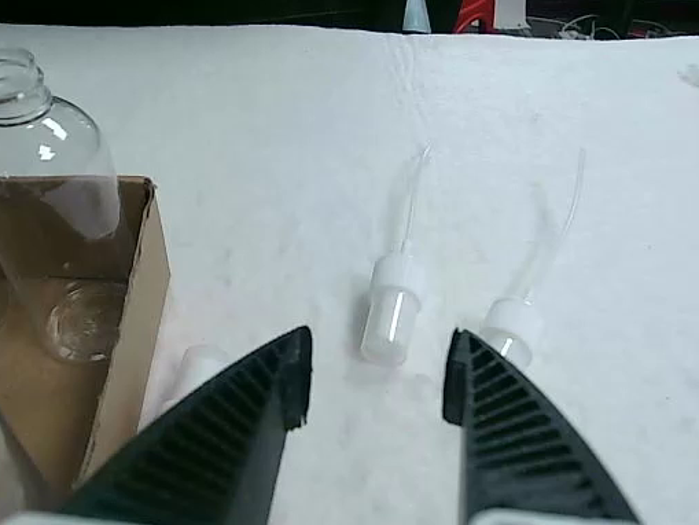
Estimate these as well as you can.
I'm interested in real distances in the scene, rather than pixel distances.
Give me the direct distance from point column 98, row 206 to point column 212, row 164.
Around 15.3 cm

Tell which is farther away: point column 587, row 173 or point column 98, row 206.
Point column 587, row 173

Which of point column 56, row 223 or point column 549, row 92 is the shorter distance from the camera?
Point column 56, row 223

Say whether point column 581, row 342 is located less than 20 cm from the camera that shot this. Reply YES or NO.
NO

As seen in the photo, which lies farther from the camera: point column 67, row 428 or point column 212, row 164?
Point column 212, row 164

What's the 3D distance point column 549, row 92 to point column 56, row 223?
Around 32.8 cm

